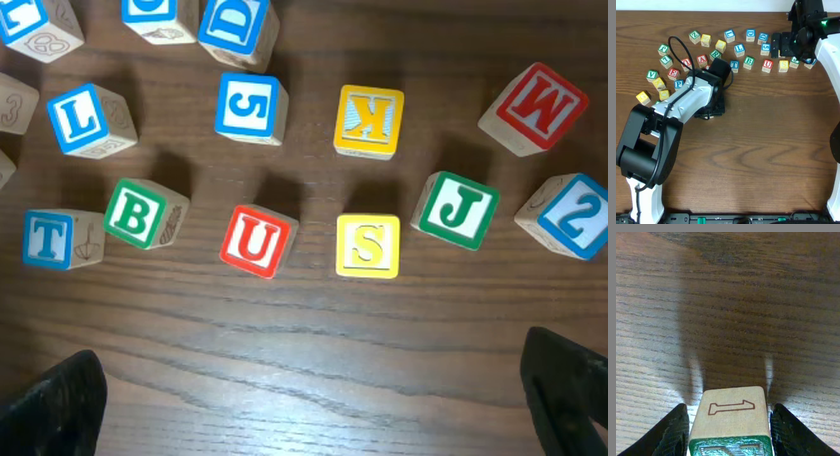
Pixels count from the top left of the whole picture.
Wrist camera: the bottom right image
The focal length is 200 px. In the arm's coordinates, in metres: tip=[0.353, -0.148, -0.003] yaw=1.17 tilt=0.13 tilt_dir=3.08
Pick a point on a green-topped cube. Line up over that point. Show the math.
Green-topped cube: at (729, 415)
Going straight down, the gripper lands at: (725, 415)
Gap right in the image ≈ 0.002 m
Gap up in the image ≈ 0.010 m
Image right, in the arm's axes = (cos(yaw), sin(yaw)) = (cos(1.17), sin(1.17)) = (0.390, 0.921)
Image up, in the arm's axes = (-sin(yaw), cos(yaw)) = (-0.921, 0.390)
Move = gap right · image right + gap up · image up = 0.002 · (0.390, 0.921) + 0.010 · (-0.921, 0.390) = (-0.008, 0.006) m
Goal = tip + move = (0.353, -0.148) + (-0.008, 0.006) = (0.345, -0.142) m
Length of the move = √((-0.008)² + 0.006²) = 0.010 m
Lined up to begin with (within 0.02 m)? 0.010 < 0.02, so yes
